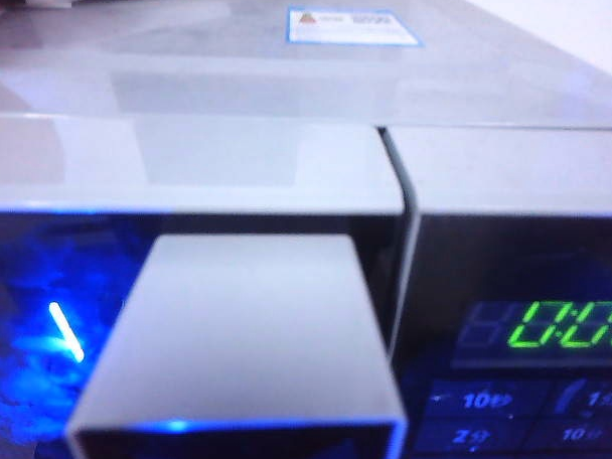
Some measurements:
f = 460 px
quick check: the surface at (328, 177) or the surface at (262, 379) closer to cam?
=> The surface at (262, 379).
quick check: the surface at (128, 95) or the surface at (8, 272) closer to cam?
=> The surface at (8, 272).
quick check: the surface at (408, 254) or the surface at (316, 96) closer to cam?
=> The surface at (408, 254).
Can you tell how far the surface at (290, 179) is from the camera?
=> Roughly 3.0 inches.
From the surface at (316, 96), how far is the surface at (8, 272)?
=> Roughly 2.8 inches.
